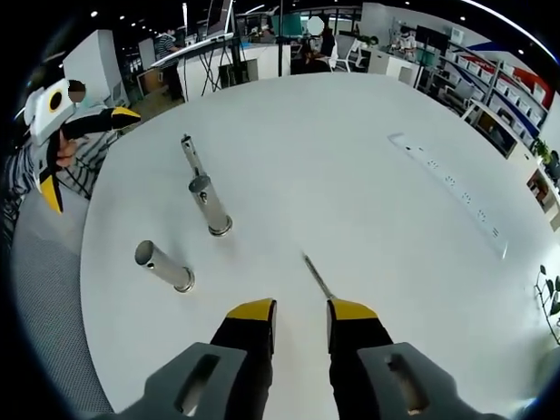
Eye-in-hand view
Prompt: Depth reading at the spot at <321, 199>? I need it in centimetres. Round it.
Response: 21

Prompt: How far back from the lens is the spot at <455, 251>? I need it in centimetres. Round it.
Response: 16

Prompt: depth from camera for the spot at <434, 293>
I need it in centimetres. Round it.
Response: 13

